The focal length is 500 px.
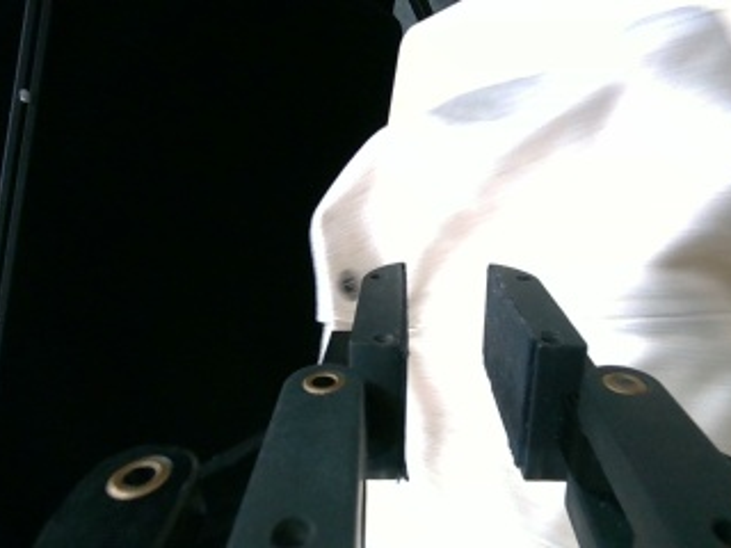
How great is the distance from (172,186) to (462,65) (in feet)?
2.647

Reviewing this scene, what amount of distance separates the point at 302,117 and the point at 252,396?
72.8cm

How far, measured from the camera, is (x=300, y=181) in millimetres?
1319

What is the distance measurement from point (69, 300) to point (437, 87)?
2.839 feet

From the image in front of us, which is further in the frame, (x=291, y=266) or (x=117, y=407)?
(x=291, y=266)

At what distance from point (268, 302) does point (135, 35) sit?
0.656m

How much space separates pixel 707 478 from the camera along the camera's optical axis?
0.175ft

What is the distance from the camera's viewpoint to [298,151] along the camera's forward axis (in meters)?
1.314

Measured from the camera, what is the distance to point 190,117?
1.156 m

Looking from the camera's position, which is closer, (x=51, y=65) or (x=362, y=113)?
(x=51, y=65)

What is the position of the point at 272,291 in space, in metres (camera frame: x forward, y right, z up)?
(1.287, -0.232, -0.044)

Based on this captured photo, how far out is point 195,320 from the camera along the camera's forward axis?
1.183 metres

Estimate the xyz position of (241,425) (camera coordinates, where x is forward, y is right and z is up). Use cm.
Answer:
(125.7, -30.5, -37.7)

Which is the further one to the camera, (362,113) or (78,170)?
(362,113)

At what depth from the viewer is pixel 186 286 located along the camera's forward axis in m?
1.168

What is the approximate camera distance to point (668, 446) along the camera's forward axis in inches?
2.30

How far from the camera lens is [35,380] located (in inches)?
39.97

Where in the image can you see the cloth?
[606, 195]
